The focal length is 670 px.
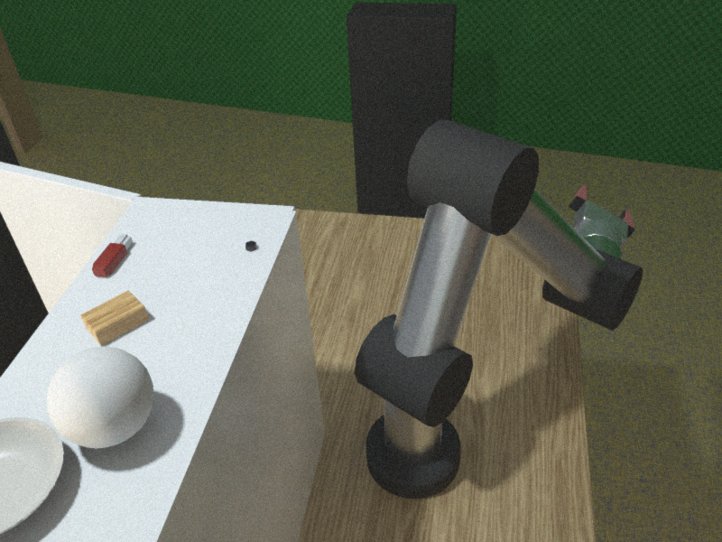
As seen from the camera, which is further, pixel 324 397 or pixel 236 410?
pixel 324 397

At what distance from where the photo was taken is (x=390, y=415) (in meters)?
0.772

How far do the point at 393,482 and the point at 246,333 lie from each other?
355 mm

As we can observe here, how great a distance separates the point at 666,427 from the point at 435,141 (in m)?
1.644

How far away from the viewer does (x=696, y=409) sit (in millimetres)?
2000

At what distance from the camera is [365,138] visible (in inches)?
97.62

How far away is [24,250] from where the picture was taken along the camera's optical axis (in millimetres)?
839

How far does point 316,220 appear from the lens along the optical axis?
1274mm

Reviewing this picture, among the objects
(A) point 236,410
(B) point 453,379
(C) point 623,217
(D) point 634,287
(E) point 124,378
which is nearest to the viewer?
(E) point 124,378

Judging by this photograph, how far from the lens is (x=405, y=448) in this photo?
2.599 ft

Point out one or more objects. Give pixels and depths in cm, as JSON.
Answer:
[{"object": "ball", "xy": [100, 397], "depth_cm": 41.7}, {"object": "block", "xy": [115, 317], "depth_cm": 53.2}, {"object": "plug", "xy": [112, 256], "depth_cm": 60.1}]

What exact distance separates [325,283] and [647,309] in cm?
160.6

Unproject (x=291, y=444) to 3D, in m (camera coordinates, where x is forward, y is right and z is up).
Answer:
(0.719, -0.074, -0.187)

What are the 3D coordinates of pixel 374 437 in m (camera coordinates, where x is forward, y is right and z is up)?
(0.847, 0.018, -0.211)

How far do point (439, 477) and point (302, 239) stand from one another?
0.563 meters

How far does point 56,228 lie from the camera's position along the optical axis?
2.560ft

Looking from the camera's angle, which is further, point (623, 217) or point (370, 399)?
point (623, 217)

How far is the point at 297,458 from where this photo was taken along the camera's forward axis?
74.9cm
